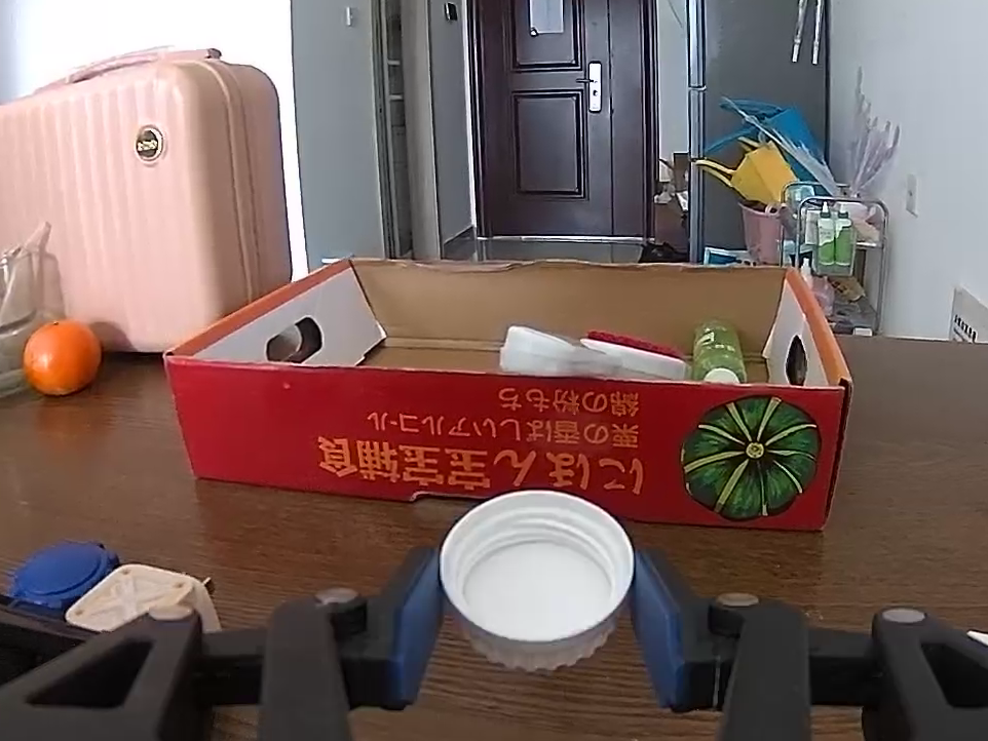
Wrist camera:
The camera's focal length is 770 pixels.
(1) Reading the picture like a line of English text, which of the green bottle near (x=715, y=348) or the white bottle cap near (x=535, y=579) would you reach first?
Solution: The white bottle cap
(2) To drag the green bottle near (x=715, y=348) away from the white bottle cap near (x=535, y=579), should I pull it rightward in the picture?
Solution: Yes
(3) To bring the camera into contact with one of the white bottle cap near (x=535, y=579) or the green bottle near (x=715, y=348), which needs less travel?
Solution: The white bottle cap
